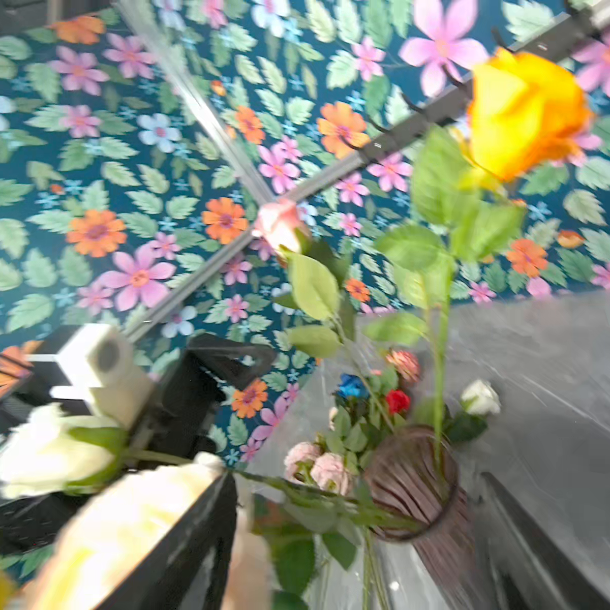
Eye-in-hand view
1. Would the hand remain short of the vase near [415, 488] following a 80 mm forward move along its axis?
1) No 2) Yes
2) Yes
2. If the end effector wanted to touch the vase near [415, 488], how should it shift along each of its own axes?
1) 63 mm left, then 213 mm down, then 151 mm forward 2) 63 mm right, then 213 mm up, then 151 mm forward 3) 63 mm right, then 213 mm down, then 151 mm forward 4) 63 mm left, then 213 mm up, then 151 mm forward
3) 63 mm right, then 213 mm down, then 151 mm forward
